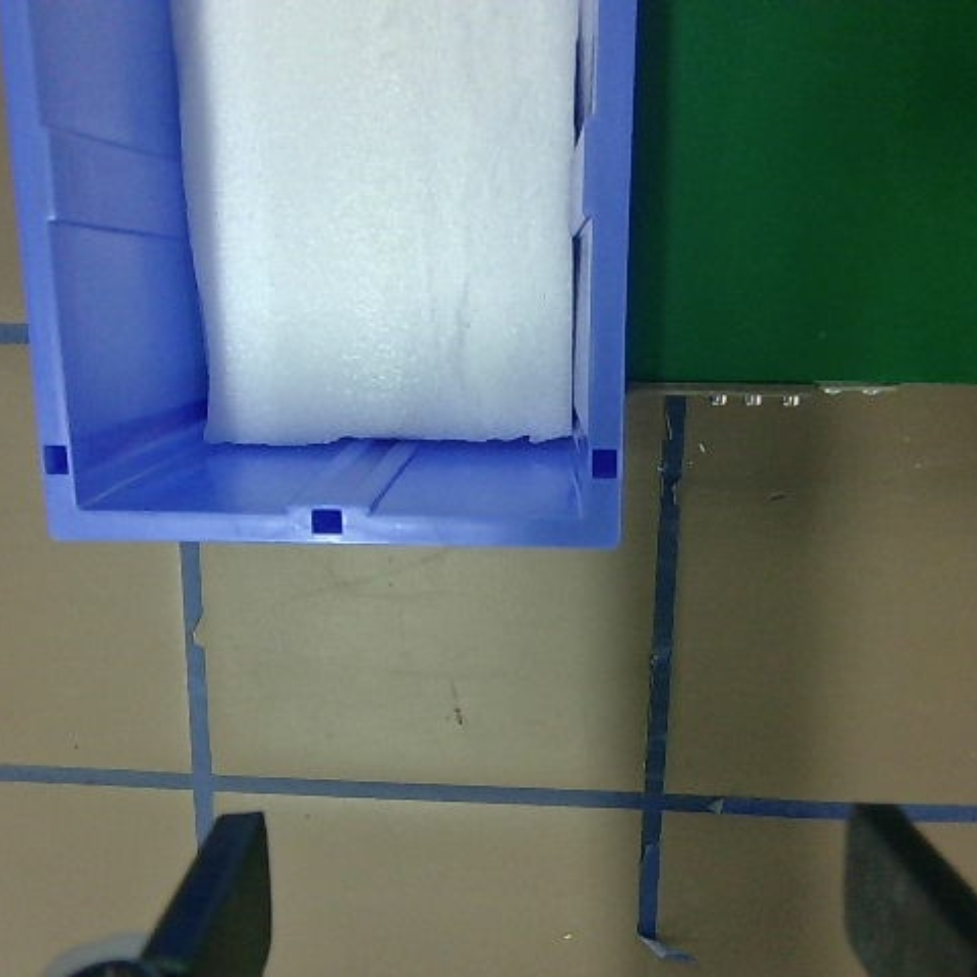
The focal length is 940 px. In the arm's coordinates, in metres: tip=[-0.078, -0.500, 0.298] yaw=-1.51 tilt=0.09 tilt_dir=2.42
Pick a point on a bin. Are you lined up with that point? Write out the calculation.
Bin: at (318, 522)
Going straight down, the gripper lands at: (543, 500)
Offset right in the picture ≈ -0.077 m
Offset up in the picture ≈ 0.020 m, after correcting for the viewing angle (in raw pixels, the point is below the landing spot)
Picture right, in the arm's axes = (cos(yaw), sin(yaw)) = (cos(-1.51), sin(-1.51)) = (0.061, -0.998)
Picture up, in the arm's axes = (-sin(yaw), cos(yaw)) = (0.998, 0.061)
Move = offset right × picture right + offset up × picture up = -0.077 × (0.061, -0.998) + 0.020 × (0.998, 0.061) = (0.015, 0.078) m
Goal = tip + move = (-0.078, -0.500) + (0.015, 0.078) = (-0.063, -0.422) m
Distance to move = √(0.015² + 0.078²) = 0.079 m
Lined up (within 0.02 m)? 0.079 ≥ 0.02, so no
